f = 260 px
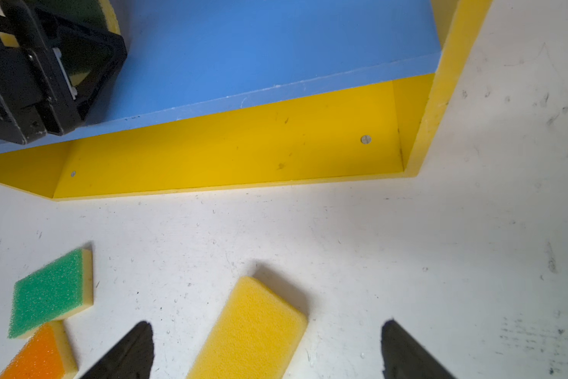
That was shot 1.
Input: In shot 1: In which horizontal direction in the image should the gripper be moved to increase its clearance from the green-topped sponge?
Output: right
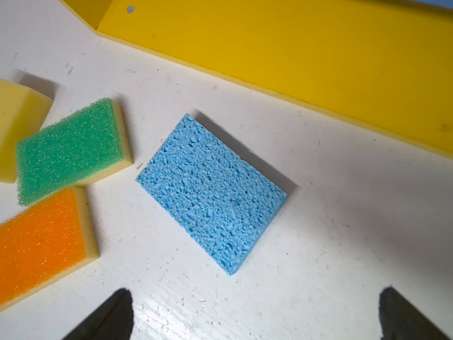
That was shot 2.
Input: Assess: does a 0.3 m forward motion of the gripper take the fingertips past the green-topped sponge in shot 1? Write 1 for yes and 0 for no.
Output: 1
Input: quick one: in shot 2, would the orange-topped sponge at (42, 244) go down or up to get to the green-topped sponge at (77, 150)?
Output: up
